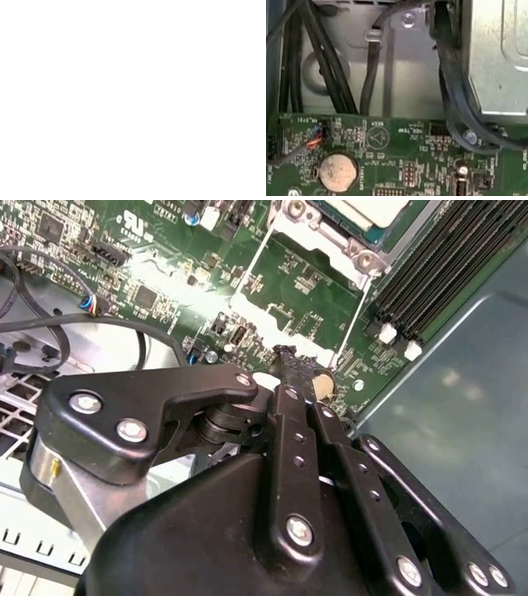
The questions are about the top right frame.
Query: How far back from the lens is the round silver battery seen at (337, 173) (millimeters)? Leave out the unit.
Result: 213
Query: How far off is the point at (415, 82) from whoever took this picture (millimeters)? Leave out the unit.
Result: 231
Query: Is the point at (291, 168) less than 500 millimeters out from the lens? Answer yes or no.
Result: Yes
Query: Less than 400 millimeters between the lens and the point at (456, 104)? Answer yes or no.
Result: Yes
